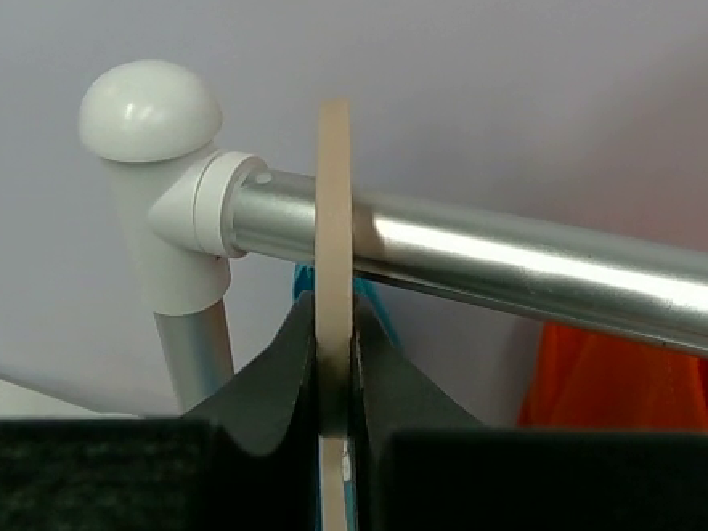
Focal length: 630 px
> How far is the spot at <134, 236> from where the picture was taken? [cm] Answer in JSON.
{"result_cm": 15.3}
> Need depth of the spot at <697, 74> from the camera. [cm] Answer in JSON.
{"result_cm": 29.9}
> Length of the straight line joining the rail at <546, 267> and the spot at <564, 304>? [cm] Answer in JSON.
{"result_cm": 0.8}
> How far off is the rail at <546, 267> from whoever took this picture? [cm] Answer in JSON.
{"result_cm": 12.2}
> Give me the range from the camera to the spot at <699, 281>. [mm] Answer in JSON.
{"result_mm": 115}
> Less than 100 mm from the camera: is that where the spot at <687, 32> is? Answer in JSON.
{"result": false}
